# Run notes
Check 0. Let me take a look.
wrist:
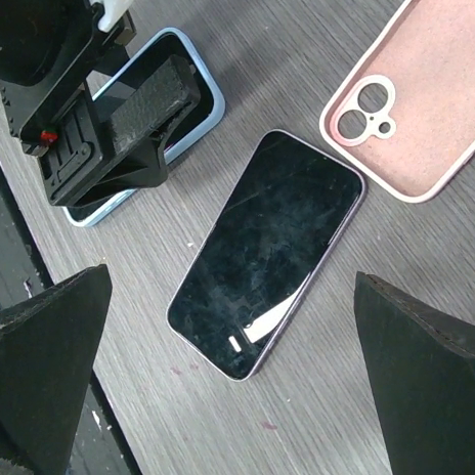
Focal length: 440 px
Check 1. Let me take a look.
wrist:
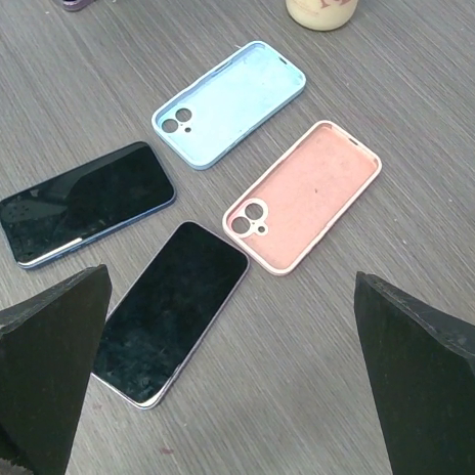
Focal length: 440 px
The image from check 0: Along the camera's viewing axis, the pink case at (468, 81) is 0.221 m out.
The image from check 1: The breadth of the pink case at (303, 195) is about 0.078 m.
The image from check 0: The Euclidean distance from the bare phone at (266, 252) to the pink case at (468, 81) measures 0.140 m.
